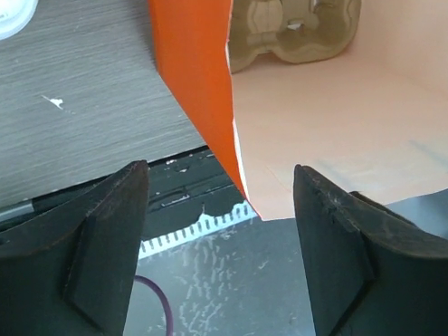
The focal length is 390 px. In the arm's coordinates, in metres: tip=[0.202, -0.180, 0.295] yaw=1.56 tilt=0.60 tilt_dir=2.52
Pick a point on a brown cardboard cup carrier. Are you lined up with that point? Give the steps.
Brown cardboard cup carrier: pixel (295, 19)
Going straight down, the gripper lands at: (120, 38)
Gap right in the picture ≈ 0.178 m
Gap up in the picture ≈ 0.015 m
Picture right, in the arm's axes = (cos(yaw), sin(yaw)) = (cos(1.56), sin(1.56)) = (0.011, 1.000)
Picture up, in the arm's axes = (-sin(yaw), cos(yaw)) = (-1.000, 0.011)
Move = gap right * picture right + gap up * picture up = 0.178 * (0.011, 1.000) + 0.015 * (-1.000, 0.011) = (-0.013, 0.178) m
Target = tip + move = (0.202, -0.180) + (-0.013, 0.178) = (0.189, -0.002) m
Length of the move = sqrt((-0.013)^2 + 0.178^2) = 0.178 m
Lined up (within 0.02 m)? 0.178 >= 0.02, so no
